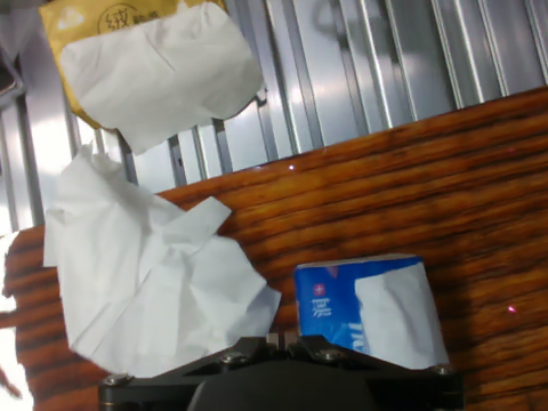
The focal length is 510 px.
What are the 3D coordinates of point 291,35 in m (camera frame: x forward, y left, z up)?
(0.441, -0.015, 0.145)

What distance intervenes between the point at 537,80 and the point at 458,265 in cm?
17.1

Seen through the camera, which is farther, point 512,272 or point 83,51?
point 512,272

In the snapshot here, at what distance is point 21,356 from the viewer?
0.422 metres

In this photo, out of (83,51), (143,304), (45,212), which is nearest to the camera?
(83,51)

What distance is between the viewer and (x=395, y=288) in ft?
1.143

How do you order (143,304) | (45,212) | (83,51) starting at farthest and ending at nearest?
1. (45,212)
2. (143,304)
3. (83,51)

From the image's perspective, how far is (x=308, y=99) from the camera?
43.6 centimetres

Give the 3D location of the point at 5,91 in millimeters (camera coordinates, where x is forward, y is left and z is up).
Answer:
(429, 219, 93)

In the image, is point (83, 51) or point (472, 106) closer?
point (83, 51)

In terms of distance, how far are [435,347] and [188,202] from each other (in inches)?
8.69

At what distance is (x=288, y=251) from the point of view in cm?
42.4

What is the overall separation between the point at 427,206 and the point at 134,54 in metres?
0.258

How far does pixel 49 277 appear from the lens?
42.7cm

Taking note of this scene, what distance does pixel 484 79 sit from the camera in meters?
0.432

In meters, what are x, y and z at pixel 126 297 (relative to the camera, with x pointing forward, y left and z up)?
(0.414, 0.117, -0.073)

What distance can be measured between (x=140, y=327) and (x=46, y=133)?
182mm

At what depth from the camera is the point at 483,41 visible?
1.427 ft

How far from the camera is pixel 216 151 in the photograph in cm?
43.4

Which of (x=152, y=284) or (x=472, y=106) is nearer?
(x=152, y=284)

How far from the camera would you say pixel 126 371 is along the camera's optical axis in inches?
16.25

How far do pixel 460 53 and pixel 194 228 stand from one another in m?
0.268

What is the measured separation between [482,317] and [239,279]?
0.653ft
